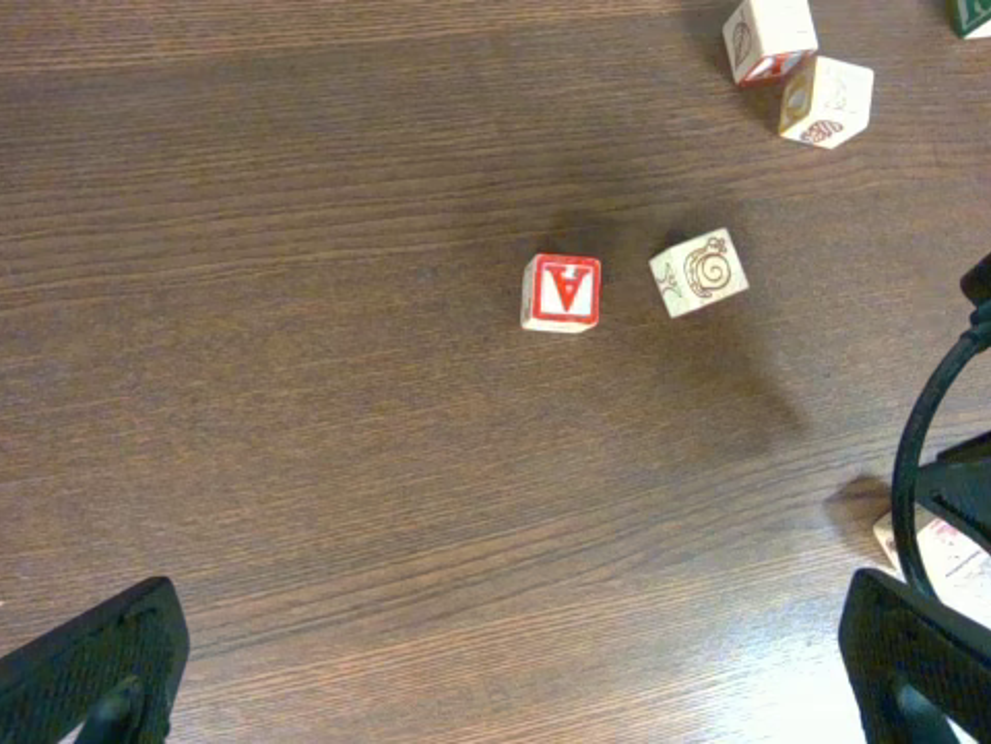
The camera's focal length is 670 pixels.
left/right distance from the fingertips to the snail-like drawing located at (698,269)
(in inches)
3.2 inches to the right
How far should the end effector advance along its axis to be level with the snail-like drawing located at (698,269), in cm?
22.3 centimeters
